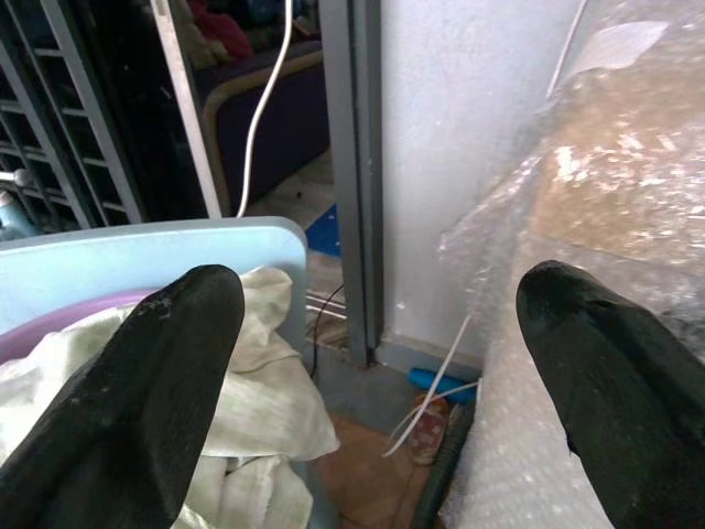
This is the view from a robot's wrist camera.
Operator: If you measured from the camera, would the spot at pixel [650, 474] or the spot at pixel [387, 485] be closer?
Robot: spot at pixel [650, 474]
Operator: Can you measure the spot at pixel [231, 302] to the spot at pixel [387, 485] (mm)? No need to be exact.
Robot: 930
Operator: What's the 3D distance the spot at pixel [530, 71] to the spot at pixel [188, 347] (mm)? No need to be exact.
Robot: 729
